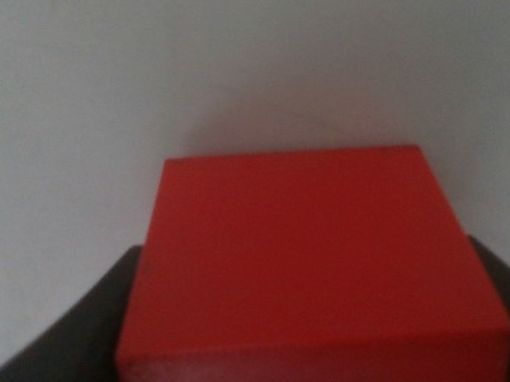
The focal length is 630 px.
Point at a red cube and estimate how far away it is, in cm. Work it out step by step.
Position in the image: (312, 281)
Opposite edges: (139, 264), (479, 264)
Size in the image = 479 − 139 = 340 px
Physical size ≈ 5.2 cm
Distance = focal length × physical size ÷ size in the image = 630 × 5.2 ÷ 340 = 9.6 cm
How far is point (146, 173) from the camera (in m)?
0.128
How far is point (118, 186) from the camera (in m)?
0.128
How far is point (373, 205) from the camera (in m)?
0.109
